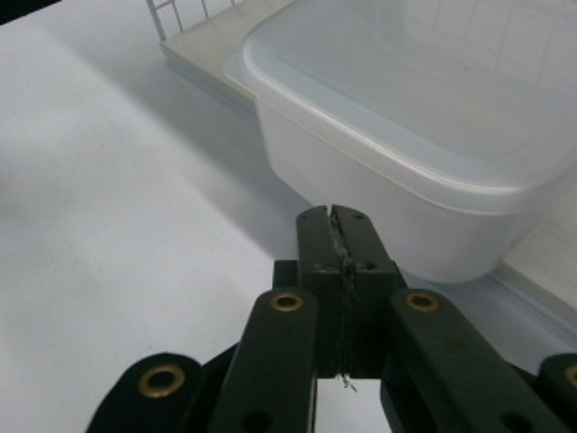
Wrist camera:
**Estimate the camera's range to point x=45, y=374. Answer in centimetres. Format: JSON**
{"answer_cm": 16.3}

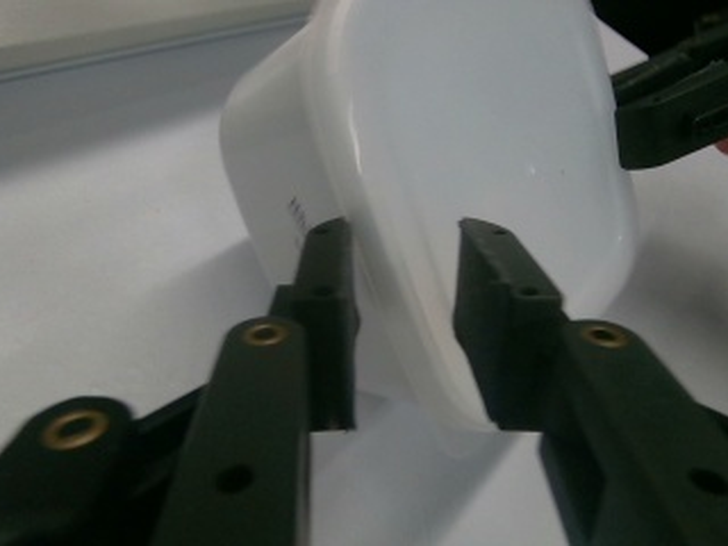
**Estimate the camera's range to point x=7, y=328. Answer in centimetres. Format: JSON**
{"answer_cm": 14.2}

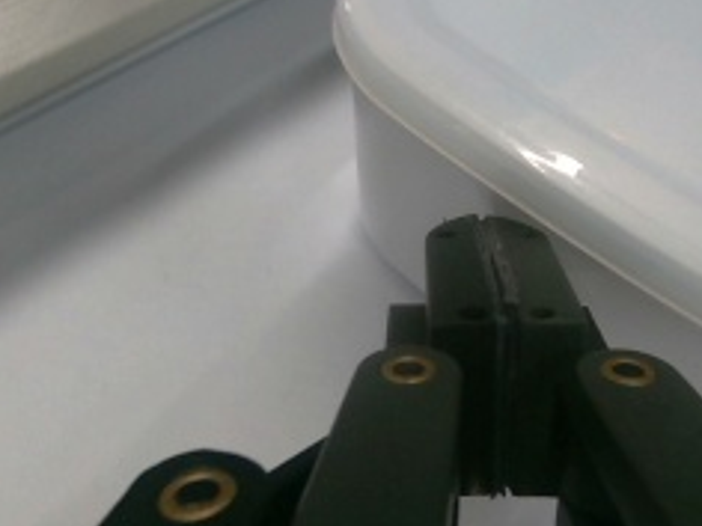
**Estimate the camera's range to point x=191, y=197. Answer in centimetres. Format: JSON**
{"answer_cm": 16.8}

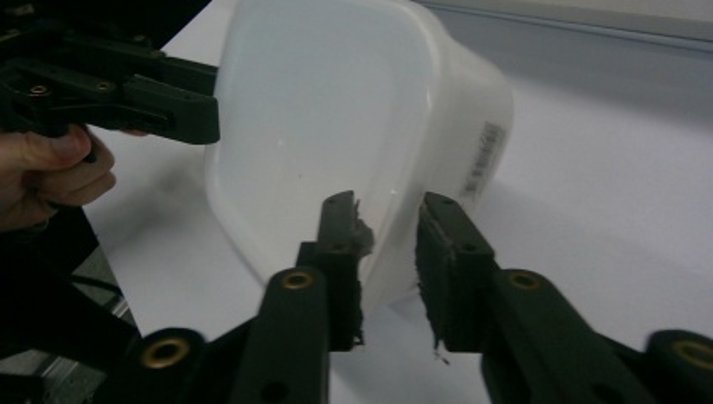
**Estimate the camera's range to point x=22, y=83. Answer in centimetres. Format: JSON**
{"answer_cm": 15.8}

